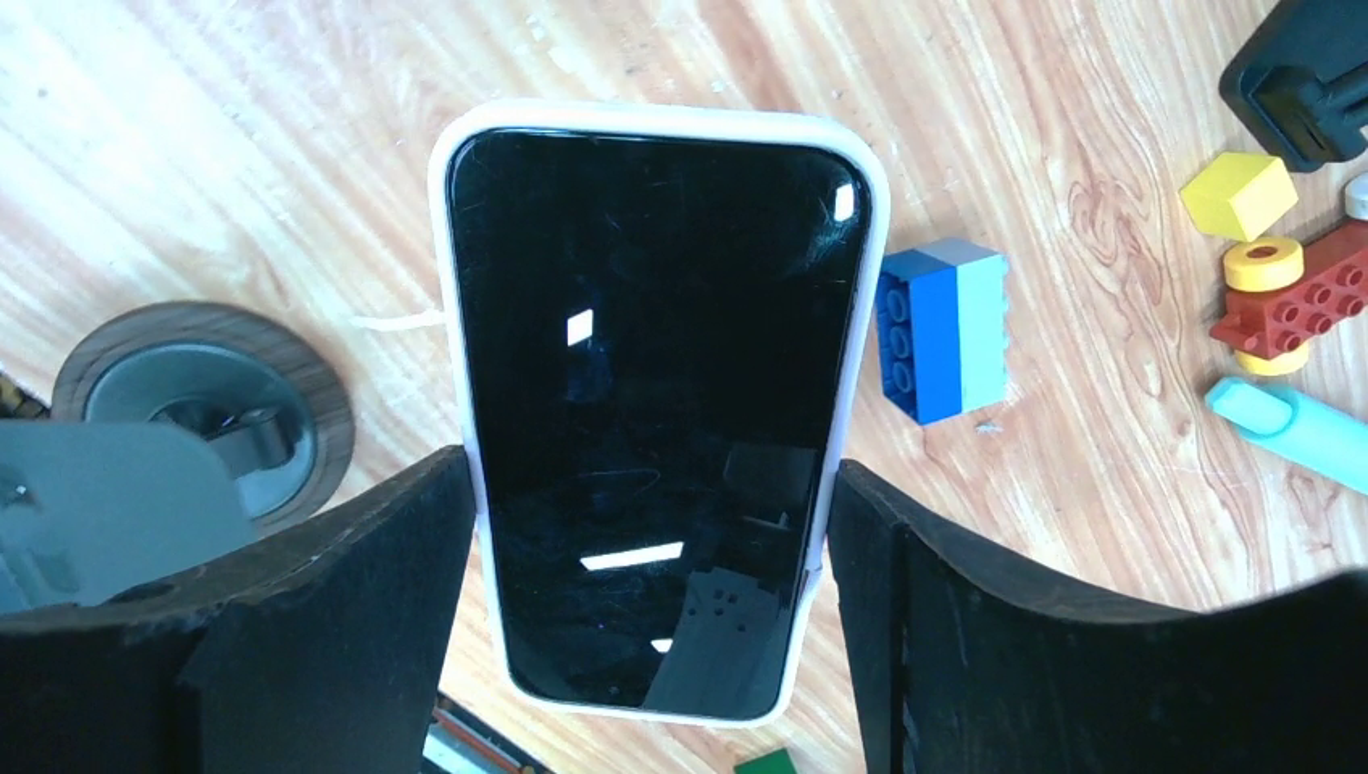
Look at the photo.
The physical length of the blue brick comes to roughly 6.9 cm.
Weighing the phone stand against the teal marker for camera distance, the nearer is the phone stand.
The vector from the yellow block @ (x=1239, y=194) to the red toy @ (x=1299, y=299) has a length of 6.5 cm.
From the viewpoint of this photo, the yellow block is 28.0 cm away.
